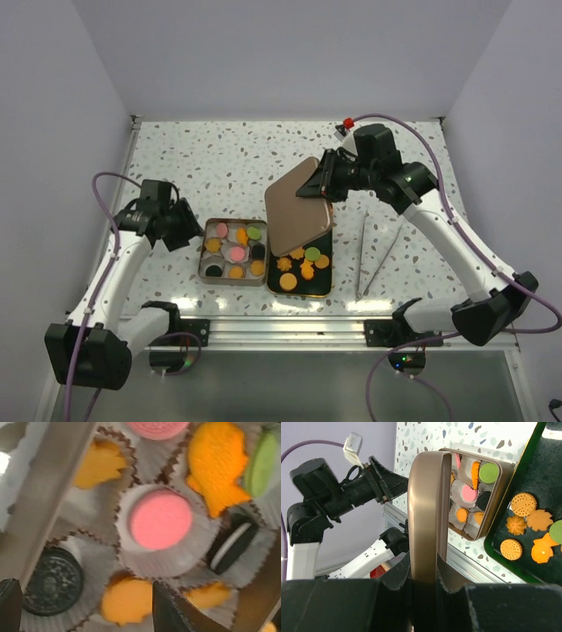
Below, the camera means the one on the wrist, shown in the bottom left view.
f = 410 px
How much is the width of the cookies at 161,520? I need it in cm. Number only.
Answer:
4.2
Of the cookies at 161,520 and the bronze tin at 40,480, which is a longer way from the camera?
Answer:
cookies
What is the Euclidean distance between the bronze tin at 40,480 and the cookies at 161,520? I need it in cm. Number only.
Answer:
9.5
